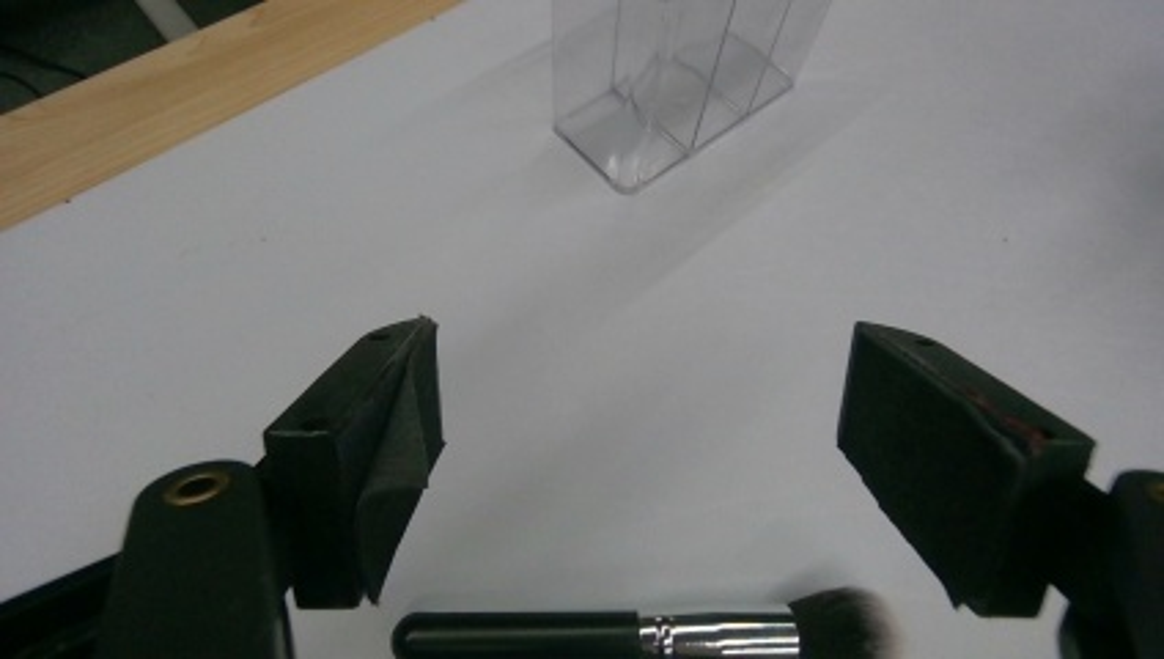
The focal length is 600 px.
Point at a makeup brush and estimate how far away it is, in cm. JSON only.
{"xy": [835, 624], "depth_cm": 19.0}
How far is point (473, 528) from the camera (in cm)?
21.7
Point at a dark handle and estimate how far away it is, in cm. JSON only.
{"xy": [435, 635], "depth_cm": 18.9}
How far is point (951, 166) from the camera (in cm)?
30.6
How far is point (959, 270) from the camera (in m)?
0.277
